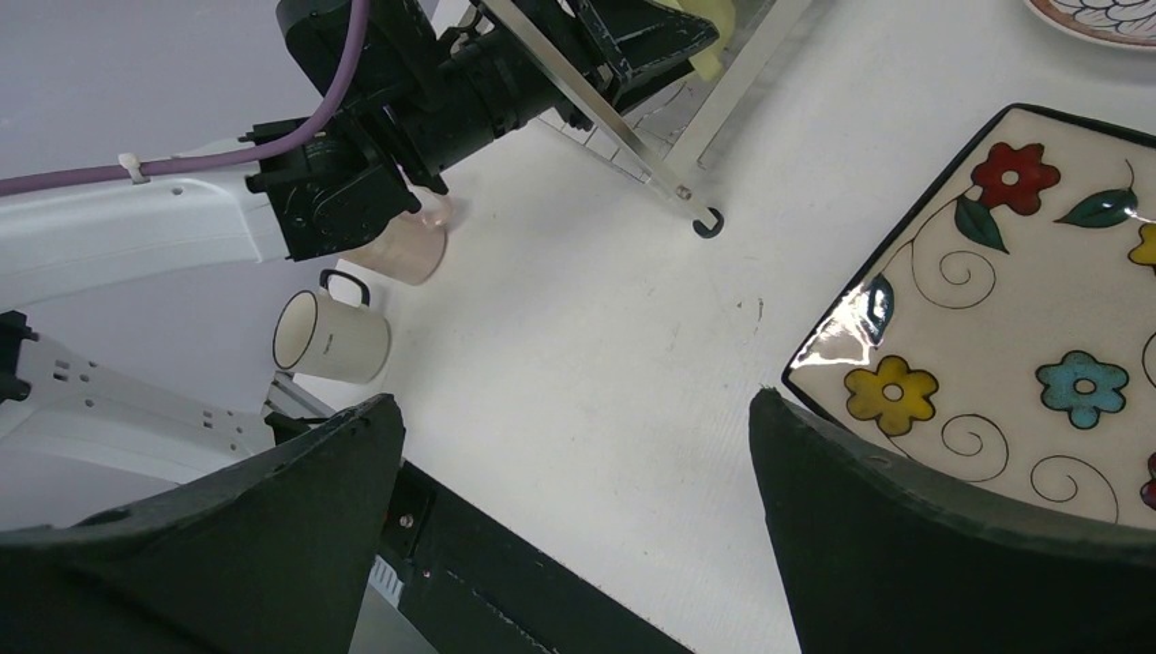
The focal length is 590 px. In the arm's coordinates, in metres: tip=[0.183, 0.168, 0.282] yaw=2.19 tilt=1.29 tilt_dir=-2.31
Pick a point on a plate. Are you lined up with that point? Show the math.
Plate: pixel (1009, 327)
Where the gripper would land if it went straight down: (844, 479)
Offset right in the image ≈ 0.097 m
Offset up in the image ≈ 0.074 m
Image right, in the arm's axes = (cos(yaw), sin(yaw)) = (cos(2.19), sin(2.19)) = (-0.580, 0.814)
Image up, in the arm's axes = (-sin(yaw), cos(yaw)) = (-0.814, -0.580)
Move = offset right × image right + offset up × image up = 0.097 × (-0.580, 0.814) + 0.074 × (-0.814, -0.580) = (-0.116, 0.036) m
Goal = tip + move = (0.183, 0.168) + (-0.116, 0.036) = (0.067, 0.204) m
Length of the move = √((-0.116)² + 0.036²) = 0.121 m
Lined up (within 0.02 m)? 0.121 ≥ 0.02, so no
